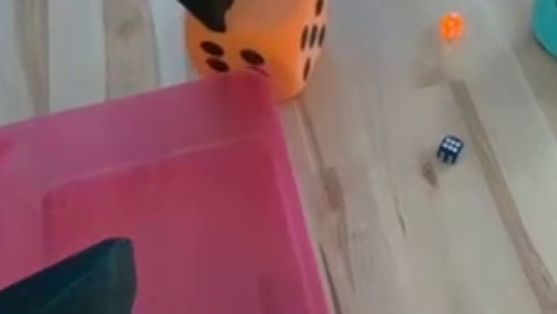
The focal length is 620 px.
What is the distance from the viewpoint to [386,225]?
404 mm

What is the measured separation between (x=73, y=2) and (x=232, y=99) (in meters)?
0.207

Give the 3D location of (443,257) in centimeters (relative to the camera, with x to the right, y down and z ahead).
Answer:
(10.6, 6.4, 38.9)

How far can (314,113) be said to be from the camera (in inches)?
17.78

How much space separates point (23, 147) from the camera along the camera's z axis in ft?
1.334

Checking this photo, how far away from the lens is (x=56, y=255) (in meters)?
0.421

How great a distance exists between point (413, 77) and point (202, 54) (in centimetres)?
15.7

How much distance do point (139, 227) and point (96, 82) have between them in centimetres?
13.1

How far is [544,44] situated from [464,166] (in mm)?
116

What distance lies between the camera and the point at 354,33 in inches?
19.05

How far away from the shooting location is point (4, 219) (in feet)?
1.293

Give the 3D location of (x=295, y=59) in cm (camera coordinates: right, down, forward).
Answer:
(1.2, -6.3, 40.4)

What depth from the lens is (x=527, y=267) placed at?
0.379 m

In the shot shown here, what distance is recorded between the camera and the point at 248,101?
0.418m

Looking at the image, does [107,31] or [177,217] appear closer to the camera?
[177,217]

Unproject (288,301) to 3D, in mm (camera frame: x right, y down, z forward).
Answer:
(6, 90, 387)

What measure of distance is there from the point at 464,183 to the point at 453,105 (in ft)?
0.205

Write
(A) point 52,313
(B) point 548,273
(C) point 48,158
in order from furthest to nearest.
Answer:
(C) point 48,158
(B) point 548,273
(A) point 52,313

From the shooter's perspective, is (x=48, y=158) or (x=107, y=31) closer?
(x=48, y=158)

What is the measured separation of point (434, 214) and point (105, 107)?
0.222 meters

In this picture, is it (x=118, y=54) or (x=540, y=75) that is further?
(x=118, y=54)

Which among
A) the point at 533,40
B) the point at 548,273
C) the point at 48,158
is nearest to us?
the point at 548,273

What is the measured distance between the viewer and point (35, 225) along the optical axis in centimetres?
42.7
